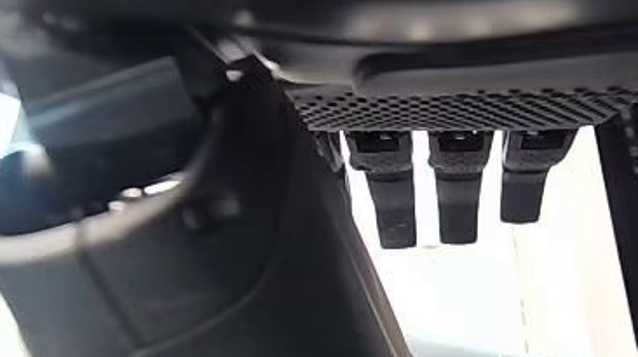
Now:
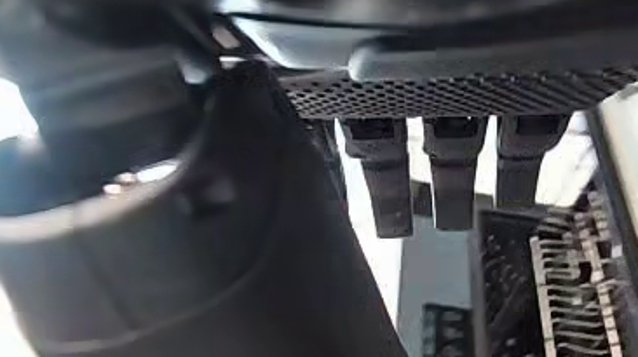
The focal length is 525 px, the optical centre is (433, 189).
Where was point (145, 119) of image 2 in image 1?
moved
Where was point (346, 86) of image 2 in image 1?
moved
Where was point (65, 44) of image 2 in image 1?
moved
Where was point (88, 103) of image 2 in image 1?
moved
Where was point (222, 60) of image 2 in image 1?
moved
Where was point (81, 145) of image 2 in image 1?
moved
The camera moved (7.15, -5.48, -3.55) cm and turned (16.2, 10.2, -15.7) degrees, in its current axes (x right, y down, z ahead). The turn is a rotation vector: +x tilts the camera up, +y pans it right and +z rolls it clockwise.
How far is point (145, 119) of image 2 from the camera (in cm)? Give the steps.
Same point in image 1: it moved, so can't triangulate
Depth by eye ≈ 5.2 cm
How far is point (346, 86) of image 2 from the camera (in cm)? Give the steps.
Same point in image 1: it moved, so can't triangulate
Depth by eye ≈ 8.8 cm
